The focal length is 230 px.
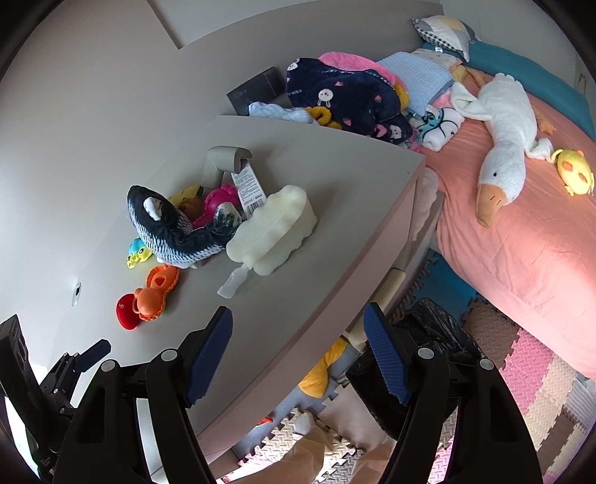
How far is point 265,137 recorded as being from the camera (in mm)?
336

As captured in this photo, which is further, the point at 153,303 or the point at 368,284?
the point at 368,284

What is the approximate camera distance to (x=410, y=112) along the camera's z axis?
0.534m

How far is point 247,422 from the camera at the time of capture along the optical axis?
0.721 ft

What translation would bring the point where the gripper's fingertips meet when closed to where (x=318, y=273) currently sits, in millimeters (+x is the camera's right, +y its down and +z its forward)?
(17, -17, 69)

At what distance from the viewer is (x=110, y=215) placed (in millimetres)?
399

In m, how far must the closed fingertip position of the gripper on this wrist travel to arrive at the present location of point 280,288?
0.075

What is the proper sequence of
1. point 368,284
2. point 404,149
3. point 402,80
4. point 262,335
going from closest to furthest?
1. point 262,335
2. point 404,149
3. point 368,284
4. point 402,80

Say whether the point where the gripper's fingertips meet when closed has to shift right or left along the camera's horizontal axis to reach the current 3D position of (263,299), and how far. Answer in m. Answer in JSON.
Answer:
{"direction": "left", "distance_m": 0.032}

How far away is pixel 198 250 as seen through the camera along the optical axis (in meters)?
0.195

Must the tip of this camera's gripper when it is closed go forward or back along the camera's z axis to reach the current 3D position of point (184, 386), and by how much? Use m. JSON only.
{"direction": "back", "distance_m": 0.067}

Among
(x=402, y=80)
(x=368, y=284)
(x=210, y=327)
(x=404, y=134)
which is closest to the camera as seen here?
(x=210, y=327)

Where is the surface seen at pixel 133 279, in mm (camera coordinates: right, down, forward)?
(-254, 44, 285)

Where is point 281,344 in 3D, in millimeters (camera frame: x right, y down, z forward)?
(-14, 78, 178)

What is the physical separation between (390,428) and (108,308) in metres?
0.732

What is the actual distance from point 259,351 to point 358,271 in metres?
0.118

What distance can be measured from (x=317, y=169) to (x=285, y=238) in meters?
0.114

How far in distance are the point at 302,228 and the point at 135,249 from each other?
249 millimetres

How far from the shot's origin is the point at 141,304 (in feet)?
0.703

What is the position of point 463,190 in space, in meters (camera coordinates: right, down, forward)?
(0.452, -0.163, 0.490)

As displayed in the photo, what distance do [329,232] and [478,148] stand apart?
0.687 metres

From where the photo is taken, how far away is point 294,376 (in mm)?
251

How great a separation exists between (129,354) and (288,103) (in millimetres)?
711

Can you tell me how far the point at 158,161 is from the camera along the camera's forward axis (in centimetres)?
43.3

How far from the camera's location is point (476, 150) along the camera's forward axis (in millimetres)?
500

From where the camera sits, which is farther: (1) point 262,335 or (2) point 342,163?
(2) point 342,163

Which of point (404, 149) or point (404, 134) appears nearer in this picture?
point (404, 149)
